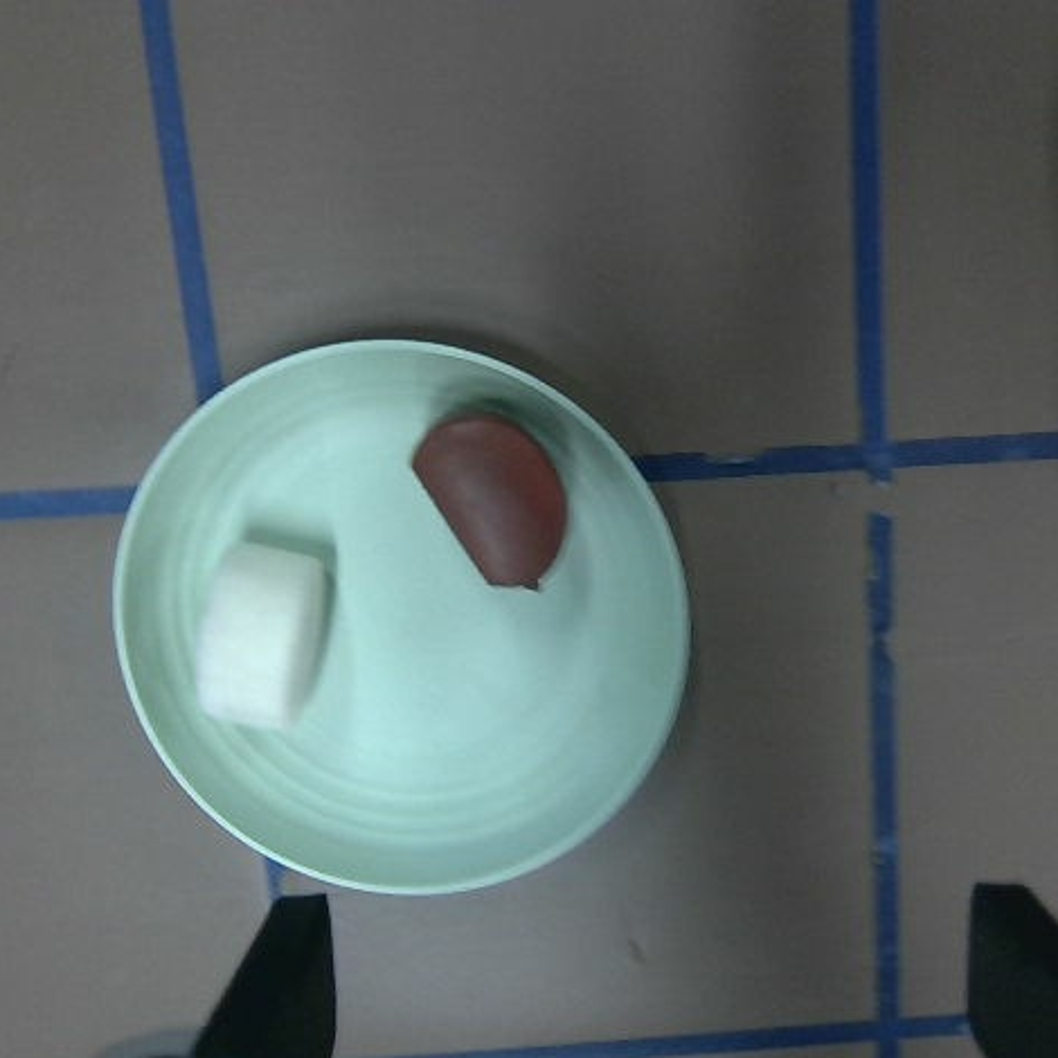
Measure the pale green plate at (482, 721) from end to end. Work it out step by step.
True span ≈ 19.8 cm
Edges: (115, 617), (687, 617)
Span in the image = 687 − 115 = 572 px
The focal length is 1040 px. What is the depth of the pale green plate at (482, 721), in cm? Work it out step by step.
Depth = focal length × true span ÷ span in the image = 1040 × 19.8 ÷ 572 = 36.0 cm
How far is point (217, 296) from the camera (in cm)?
36.7
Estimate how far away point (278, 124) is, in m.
0.356
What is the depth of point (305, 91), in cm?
35.4
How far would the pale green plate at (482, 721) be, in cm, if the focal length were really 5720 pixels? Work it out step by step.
Depth = focal length × true span ÷ span in the image = 5720 × 19.8 ÷ 572 = 198.0 cm
